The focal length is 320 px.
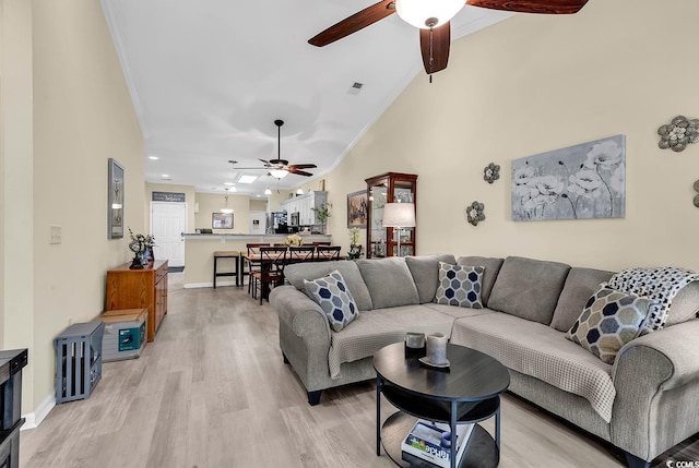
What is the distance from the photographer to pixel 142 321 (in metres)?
3.07

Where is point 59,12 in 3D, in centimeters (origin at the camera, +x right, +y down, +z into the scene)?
(-204, -156, 227)

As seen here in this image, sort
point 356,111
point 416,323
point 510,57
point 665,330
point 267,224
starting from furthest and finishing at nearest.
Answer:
point 267,224 → point 356,111 → point 510,57 → point 416,323 → point 665,330

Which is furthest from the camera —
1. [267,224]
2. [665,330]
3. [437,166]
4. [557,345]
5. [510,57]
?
[267,224]

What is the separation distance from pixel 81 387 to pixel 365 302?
2.18 m

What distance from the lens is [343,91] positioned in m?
4.84

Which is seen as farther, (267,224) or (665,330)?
(267,224)

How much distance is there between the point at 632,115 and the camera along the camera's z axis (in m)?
2.40

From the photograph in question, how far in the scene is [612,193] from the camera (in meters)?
2.52

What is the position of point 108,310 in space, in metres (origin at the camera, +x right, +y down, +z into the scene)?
(-2.39, 0.76, 3.20)

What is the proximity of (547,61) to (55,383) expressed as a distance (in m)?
4.71

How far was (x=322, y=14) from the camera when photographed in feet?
10.9

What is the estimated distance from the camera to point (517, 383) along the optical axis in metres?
2.18

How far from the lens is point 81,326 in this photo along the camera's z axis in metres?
2.45

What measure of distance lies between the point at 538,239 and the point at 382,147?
3114 mm

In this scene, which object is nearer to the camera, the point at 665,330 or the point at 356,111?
the point at 665,330

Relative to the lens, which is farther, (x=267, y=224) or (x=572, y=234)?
(x=267, y=224)

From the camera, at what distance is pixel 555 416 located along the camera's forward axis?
2.09 m

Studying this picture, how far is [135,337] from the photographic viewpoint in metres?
2.95

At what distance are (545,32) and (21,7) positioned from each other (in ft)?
12.8

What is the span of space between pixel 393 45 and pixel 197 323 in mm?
4270

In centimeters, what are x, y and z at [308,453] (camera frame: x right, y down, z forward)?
(-22, 117, 172)

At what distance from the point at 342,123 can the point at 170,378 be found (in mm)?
4664
